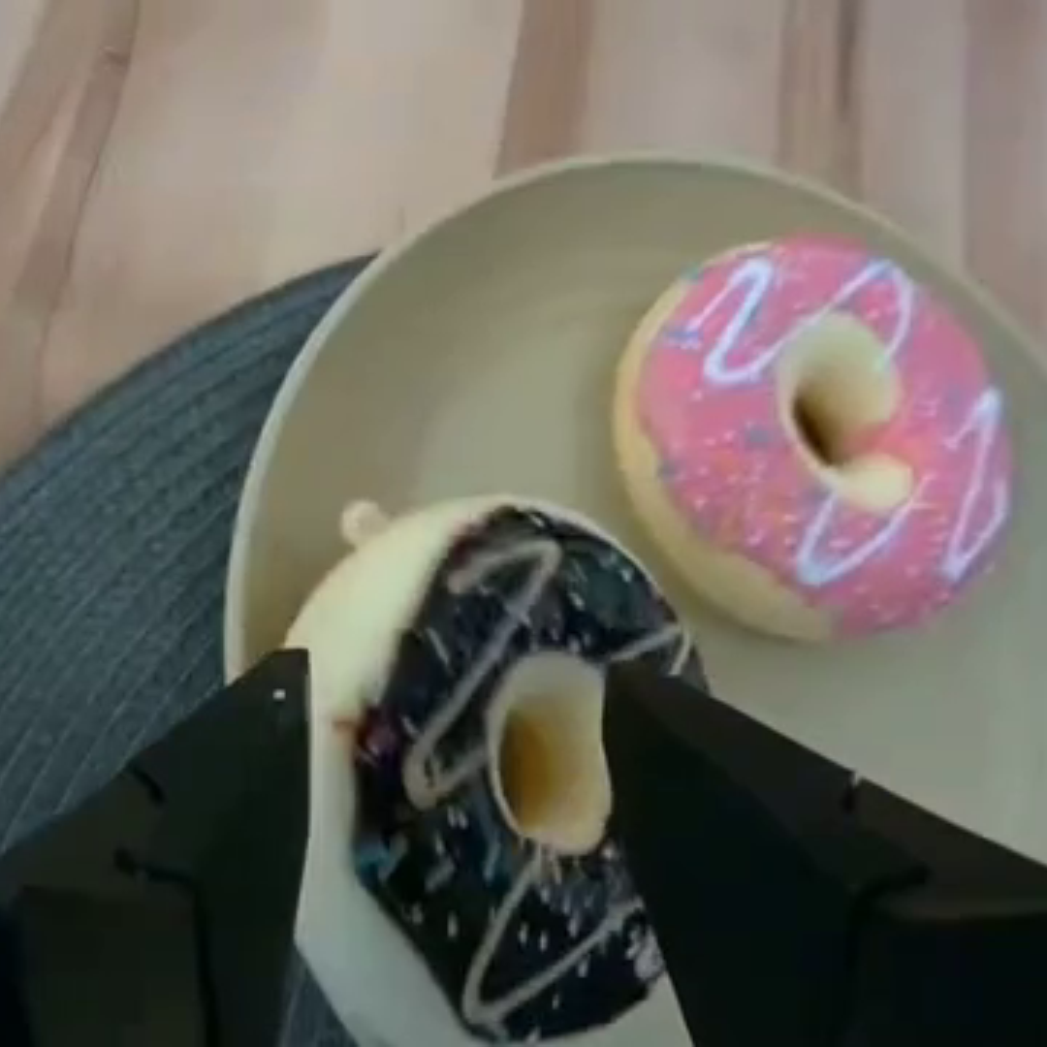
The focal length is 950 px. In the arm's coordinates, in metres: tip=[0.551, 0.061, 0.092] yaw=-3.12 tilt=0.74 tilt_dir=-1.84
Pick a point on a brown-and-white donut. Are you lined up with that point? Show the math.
Brown-and-white donut: pixel (510, 772)
Going straight down, the gripper lands at: (436, 717)
Gap right in the picture ≈ 0.015 m
Gap up in the picture ≈ -0.005 m
Picture right, in the arm's axes = (cos(yaw), sin(yaw)) = (cos(-3.12), sin(-3.12)) = (-1.000, -0.022)
Picture up, in the arm's axes = (-sin(yaw), cos(yaw)) = (0.022, -1.000)
Move = gap right * picture right + gap up * picture up = 0.015 * (-1.000, -0.022) + (-0.005) * (0.022, -1.000) = (-0.015, 0.005) m
Target = tip + move = (0.551, 0.061) + (-0.015, 0.005) = (0.536, 0.066) m
Length of the move = sqrt((-0.015)^2 + 0.005^2) = 0.016 m
Lined up (within 0.02 m)? 0.016 < 0.02, so yes
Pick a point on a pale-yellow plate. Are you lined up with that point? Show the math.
Pale-yellow plate: pixel (408, 379)
Going straight down, the gripper lands at: (436, 717)
Gap right in the picture ≈ 0.004 m
Gap up in the picture ≈ 0.066 m
Picture right, in the arm's axes = (cos(yaw), sin(yaw)) = (cos(-3.12), sin(-3.12)) = (-1.000, -0.022)
Picture up, in the arm's axes = (-sin(yaw), cos(yaw)) = (0.022, -1.000)
Move = gap right * picture right + gap up * picture up = 0.004 * (-1.000, -0.022) + 0.066 * (0.022, -1.000) = (-0.003, -0.066) m
Target = tip + move = (0.551, 0.061) + (-0.003, -0.066) = (0.548, -0.005) m
Length of the move = sqrt((-0.003)^2 + (-0.066)^2) = 0.066 m
Lined up (within 0.02 m)? 0.066 >= 0.02, so no
